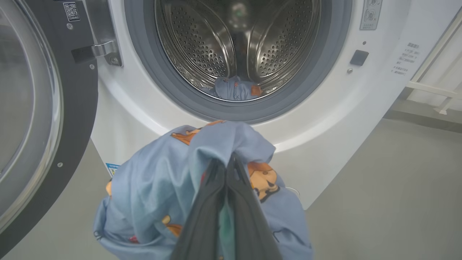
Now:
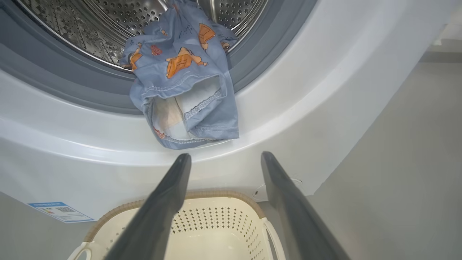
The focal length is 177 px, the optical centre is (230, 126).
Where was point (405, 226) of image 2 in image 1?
[376, 251]
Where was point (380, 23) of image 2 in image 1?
[353, 99]
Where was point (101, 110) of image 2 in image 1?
[192, 112]
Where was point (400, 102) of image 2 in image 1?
[394, 156]
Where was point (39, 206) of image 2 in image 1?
[111, 167]
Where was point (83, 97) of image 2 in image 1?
[186, 103]
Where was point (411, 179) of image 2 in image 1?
[389, 218]
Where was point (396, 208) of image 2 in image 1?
[372, 237]
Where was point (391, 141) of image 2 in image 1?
[378, 186]
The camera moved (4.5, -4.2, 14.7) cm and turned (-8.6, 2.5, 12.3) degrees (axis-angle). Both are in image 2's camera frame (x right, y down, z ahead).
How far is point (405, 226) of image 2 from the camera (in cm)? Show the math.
Match in image 1: (376, 251)
Lens distortion: too large to triangulate
Depth by eye ~ 37.0 cm
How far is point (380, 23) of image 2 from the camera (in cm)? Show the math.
Match in image 1: (353, 99)
Lens distortion: too large to triangulate
Depth by eye ~ 14.9 cm
